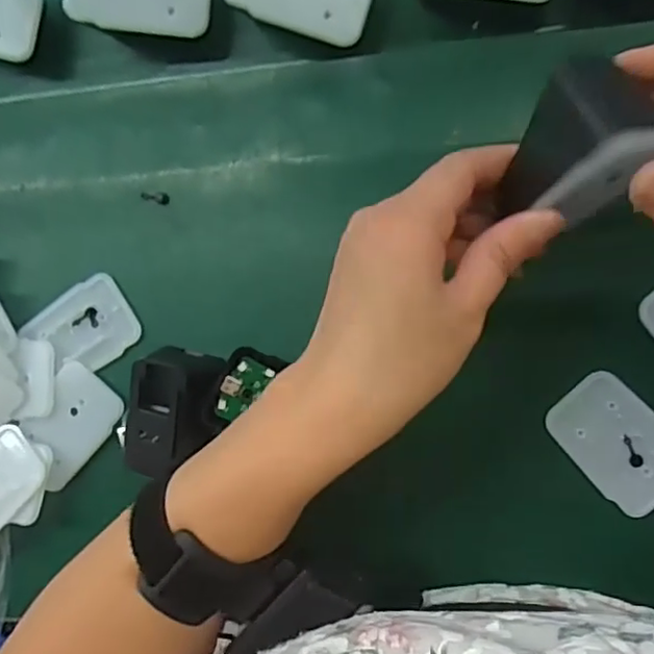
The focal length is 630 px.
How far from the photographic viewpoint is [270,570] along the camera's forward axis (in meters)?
0.261

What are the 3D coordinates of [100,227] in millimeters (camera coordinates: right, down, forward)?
(-124, -54, 360)

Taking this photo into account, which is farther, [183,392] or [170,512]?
[183,392]

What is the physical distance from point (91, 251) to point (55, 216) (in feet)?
0.091

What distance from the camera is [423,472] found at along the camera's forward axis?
32.8 centimetres

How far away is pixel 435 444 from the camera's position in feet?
1.083

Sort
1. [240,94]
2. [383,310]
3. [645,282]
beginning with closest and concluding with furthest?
[383,310]
[645,282]
[240,94]

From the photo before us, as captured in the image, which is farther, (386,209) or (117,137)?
(117,137)

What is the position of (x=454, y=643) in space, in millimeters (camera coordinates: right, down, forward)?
(41, 102, 199)

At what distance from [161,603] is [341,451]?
0.320 feet

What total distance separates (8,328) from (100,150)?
0.361 ft

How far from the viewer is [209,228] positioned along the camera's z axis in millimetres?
351

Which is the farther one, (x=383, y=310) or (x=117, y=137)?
(x=117, y=137)

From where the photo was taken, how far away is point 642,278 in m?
0.304

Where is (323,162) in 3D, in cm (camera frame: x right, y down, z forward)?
(-0.1, -8.5, 33.5)

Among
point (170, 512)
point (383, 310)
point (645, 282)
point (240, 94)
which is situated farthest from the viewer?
point (240, 94)

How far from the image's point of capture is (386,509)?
32.4cm

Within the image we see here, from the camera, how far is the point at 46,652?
258 mm

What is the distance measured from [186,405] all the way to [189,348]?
5.0cm

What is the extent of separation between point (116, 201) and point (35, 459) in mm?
148

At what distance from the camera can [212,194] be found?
1.144ft

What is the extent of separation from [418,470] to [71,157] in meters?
0.253

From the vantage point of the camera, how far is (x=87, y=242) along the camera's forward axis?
36.2 centimetres
